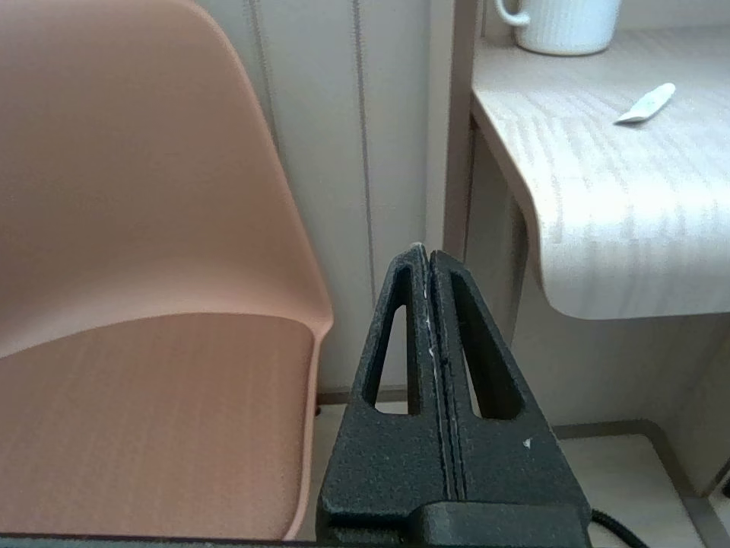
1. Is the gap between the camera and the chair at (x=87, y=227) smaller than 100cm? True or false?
true
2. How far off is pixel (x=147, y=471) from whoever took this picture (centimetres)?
Roughly 46.7cm.
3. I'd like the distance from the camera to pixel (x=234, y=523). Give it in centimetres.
I'd say 43.6cm.
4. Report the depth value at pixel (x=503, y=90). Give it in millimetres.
Somewhere near 376mm.
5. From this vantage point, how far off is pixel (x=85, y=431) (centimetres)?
50.4cm, roughly.
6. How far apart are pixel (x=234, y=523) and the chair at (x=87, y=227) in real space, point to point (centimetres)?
approx 36.3cm
